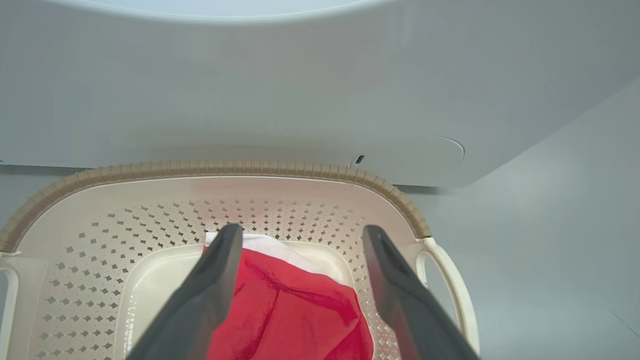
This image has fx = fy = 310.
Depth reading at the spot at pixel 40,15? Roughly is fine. The camera is separated from the spot at pixel 40,15 by 13 centimetres.
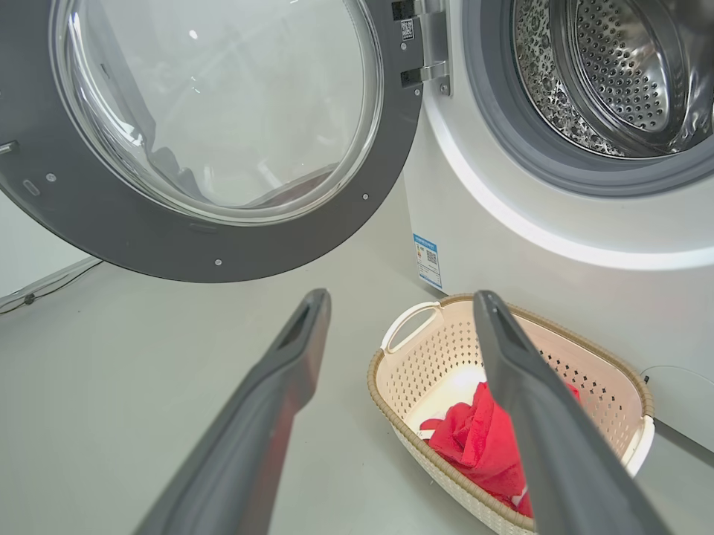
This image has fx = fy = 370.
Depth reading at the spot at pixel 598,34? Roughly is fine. The camera is separated from the spot at pixel 598,34 by 56 centimetres.
